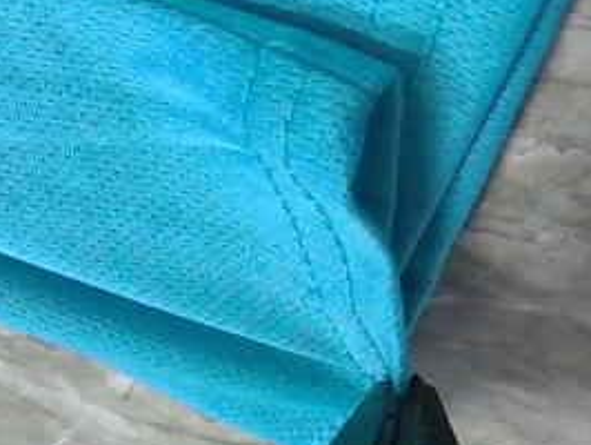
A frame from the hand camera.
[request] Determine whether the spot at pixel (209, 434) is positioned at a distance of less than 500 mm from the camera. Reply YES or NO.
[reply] YES
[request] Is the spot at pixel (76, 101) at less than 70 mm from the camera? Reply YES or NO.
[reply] NO
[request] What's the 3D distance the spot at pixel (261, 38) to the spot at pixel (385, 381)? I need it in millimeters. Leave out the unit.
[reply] 60
